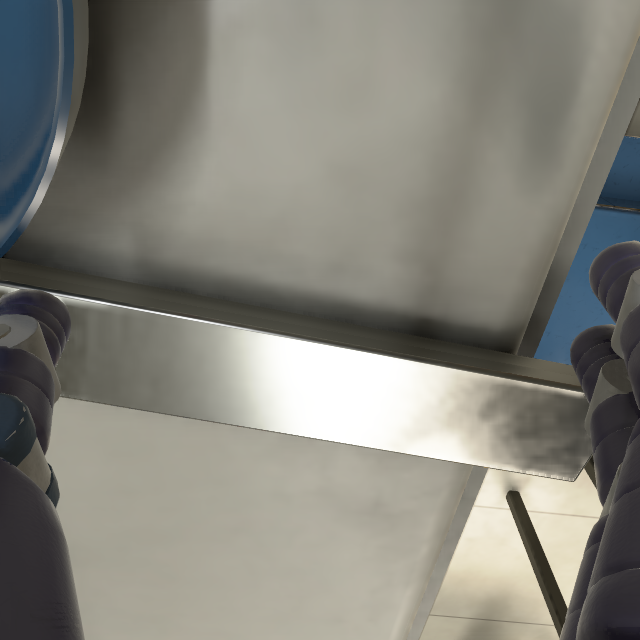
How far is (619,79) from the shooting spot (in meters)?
0.160

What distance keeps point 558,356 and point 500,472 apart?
2.150 ft

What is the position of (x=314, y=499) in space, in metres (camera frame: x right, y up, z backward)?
(-0.003, -0.092, -0.251)

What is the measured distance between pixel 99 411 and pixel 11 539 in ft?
0.576

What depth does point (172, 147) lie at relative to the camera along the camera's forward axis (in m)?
0.166

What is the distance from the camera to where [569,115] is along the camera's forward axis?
0.520 feet

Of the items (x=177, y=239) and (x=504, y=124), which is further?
(x=177, y=239)

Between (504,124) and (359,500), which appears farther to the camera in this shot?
(359,500)

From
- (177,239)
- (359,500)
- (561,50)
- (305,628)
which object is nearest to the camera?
(561,50)

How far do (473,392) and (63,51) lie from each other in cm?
16.8

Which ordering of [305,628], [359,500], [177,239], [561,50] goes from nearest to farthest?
[561,50], [177,239], [359,500], [305,628]

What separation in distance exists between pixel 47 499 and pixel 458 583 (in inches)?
76.33

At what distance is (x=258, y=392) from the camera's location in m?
0.194

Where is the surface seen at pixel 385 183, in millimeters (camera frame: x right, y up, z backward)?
(23, 47, -170)

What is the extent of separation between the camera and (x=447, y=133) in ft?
0.531

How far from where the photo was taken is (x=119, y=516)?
260 mm

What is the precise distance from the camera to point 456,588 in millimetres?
1727

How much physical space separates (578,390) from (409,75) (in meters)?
0.133

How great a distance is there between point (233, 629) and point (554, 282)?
283 mm

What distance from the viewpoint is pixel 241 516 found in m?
0.259

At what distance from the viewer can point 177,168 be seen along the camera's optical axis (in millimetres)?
169

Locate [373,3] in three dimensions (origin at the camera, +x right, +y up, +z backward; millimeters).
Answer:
(16, 93, -144)
